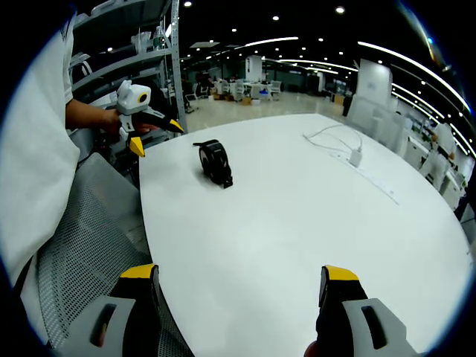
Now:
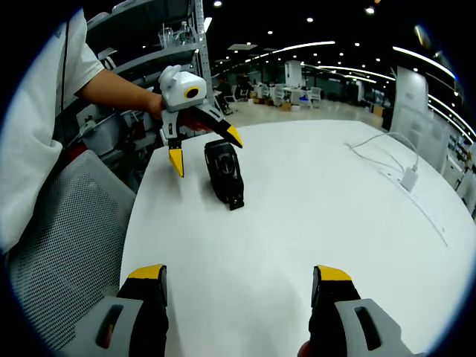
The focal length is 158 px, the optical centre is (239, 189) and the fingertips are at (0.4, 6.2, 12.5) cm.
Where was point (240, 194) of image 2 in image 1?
[229, 176]
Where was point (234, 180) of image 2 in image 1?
[224, 168]
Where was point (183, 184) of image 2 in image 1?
[180, 176]
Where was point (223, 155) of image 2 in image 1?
[217, 150]
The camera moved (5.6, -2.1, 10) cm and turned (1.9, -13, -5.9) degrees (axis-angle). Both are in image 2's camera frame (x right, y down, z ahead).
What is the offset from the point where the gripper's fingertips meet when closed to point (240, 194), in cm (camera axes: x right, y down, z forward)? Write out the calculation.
Match in image 1: (229, 176)
Lens distortion: small
Without the rotation = (229, 176) rotated by (-1.9, 13, 5.9) degrees = (266, 182)
Parallax in x = 266 − 240 = 26 px
Pixels from centre = 266 − 239 = 27 px
Depth = (focal length × move right − pixels from centre × move ahead) ÷ parallax = (158 × 5.6 − 27 × 10) ÷ 26 = (884.8 − 270) ÷ 26 = 614.8 ÷ 26 = 23.6 cm
Right of the camera = (x − centre x) × depth ÷ focal length = (240 − 239) × 23.6 ÷ 158 = 0.1 cm
Down from the camera = (y − centre y) × depth ÷ focal length = (194 − 189) × 23.6 ÷ 158 = 0.7 cm
From the fingertips = (right, down, depth) − fingertips = (0.1, 0.7, 23.6) − (0.4, 6.2, 12.5) = (-0.3, -5.5, 11.1) cm
If I closed now, would that point be between the fingertips? no
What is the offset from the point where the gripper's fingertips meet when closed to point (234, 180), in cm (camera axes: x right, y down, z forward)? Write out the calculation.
Match in image 1: (224, 168)
Lens distortion: small
Without the rotation = (224, 168) rotated by (-1.9, 13, 5.9) degrees = (262, 174)
Parallax in x = 262 − 234 = 28 px
Pixels from centre = 262 − 239 = 23 px
Depth = (focal length × move right − pixels from centre × move ahead) ÷ parallax = (158 × 5.6 − 23 × 10) ÷ 28 = (884.8 − 230) ÷ 28 = 654.8 ÷ 28 = 23.4 cm
Right of the camera = (x − centre x) × depth ÷ focal length = (234 − 239) × 23.4 ÷ 158 = -0.7 cm
Down from the camera = (y − centre y) × depth ÷ focal length = (180 − 189) × 23.4 ÷ 158 = -1.3 cm
From the fingertips = (right, down, depth) − fingertips = (-0.7, -1.3, 23.4) − (0.4, 6.2, 12.5) = (-1.1, -7.5, 10.9) cm
If I closed now, would that point be between the fingertips? no
